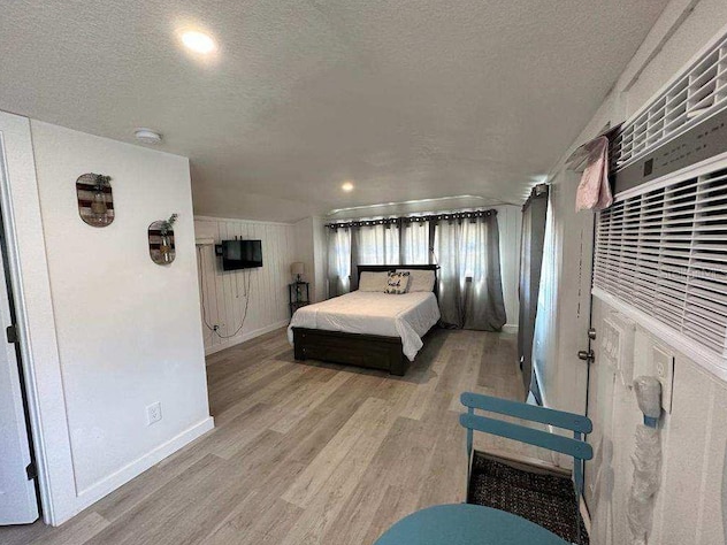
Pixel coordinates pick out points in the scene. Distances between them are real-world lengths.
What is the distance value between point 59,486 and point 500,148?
10.9 ft

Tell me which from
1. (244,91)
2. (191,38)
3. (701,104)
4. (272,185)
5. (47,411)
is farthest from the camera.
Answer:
(272,185)

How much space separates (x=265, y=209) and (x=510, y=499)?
4.30m

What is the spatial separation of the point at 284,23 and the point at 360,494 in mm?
2208

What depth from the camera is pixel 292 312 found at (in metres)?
5.61

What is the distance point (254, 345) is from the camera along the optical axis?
173 inches

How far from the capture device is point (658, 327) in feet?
2.36

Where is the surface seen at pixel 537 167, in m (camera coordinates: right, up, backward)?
(1.45, 0.88, -2.41)

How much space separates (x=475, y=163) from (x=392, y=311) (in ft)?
6.02

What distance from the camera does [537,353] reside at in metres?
2.94

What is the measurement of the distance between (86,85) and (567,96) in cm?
202

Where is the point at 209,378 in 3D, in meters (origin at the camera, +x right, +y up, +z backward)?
(-1.73, -1.19, -3.25)

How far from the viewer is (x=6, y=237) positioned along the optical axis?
1.42 meters

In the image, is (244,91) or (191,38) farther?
(244,91)

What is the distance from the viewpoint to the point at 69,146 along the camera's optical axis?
158cm

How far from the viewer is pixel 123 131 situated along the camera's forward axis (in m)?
1.64

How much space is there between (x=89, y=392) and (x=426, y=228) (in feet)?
15.1

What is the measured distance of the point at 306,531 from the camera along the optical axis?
1.46 metres

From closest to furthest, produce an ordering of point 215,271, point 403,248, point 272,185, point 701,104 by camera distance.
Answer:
point 701,104, point 272,185, point 215,271, point 403,248

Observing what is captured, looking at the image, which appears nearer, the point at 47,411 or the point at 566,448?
the point at 566,448

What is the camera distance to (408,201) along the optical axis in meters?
4.57

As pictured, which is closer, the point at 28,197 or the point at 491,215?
the point at 28,197

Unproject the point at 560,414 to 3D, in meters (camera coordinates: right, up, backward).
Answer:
(0.80, -0.57, -1.17)
